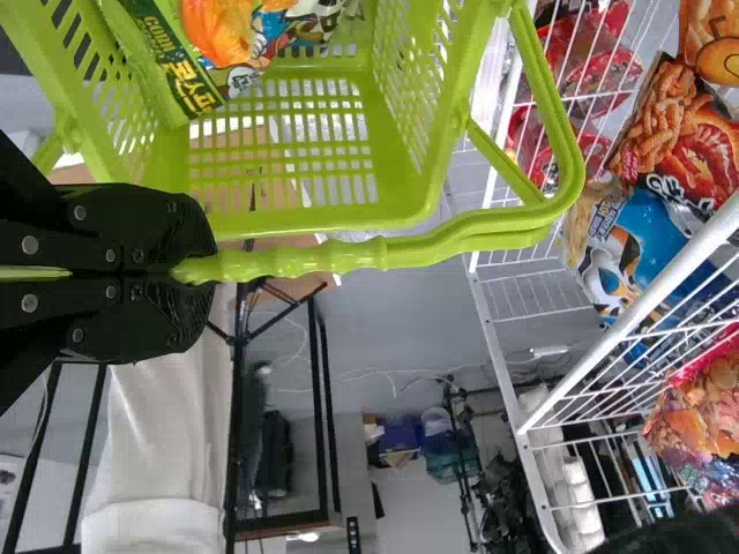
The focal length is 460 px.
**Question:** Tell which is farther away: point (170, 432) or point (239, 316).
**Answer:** point (239, 316)

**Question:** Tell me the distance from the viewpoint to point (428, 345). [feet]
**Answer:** 8.9

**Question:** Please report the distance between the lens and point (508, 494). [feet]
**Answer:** 9.0

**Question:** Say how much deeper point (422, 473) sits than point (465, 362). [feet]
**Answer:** 3.6

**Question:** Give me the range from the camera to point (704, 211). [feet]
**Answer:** 1.6

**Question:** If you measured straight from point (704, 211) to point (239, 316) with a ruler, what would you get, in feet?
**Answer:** 3.9

